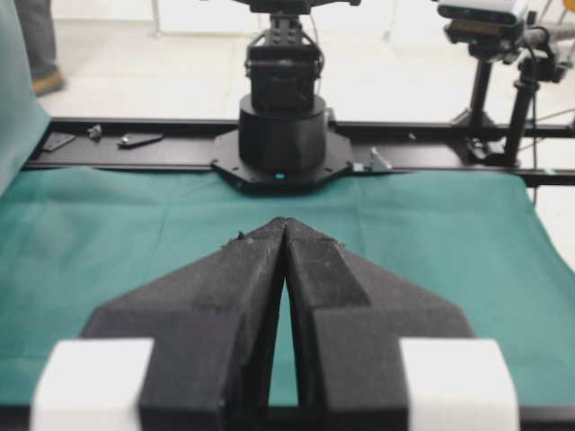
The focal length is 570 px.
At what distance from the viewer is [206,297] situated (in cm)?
6.9

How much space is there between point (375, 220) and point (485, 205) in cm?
13.9

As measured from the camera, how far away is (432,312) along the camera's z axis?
64 millimetres

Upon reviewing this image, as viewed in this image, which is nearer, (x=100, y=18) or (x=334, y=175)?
(x=334, y=175)

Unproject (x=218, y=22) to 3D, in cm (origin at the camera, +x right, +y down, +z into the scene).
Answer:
(-34.3, -111.1, 335.5)

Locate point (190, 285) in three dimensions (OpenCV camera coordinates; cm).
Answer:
(-1.1, 0.9, 7.3)

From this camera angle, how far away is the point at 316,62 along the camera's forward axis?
2.014ft

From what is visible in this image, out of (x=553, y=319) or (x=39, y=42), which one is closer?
(x=553, y=319)

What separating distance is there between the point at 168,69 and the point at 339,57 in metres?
0.942

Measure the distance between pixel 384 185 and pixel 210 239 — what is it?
228mm

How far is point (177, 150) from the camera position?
2.430ft

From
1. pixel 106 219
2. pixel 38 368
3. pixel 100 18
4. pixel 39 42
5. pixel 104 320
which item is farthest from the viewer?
pixel 100 18

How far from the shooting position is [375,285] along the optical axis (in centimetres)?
7.4

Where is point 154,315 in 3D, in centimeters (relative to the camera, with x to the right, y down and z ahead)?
(-1.3, 1.1, 6.2)

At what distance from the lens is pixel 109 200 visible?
632 mm

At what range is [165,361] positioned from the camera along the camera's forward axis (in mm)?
56

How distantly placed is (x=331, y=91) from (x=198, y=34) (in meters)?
1.062

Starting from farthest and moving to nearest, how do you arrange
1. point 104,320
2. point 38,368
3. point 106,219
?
point 106,219
point 38,368
point 104,320

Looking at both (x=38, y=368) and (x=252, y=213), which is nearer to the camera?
(x=38, y=368)

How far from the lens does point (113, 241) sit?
570 mm

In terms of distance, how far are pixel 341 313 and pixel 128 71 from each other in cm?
297.1

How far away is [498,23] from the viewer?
0.589 metres

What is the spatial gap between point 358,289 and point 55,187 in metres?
0.630
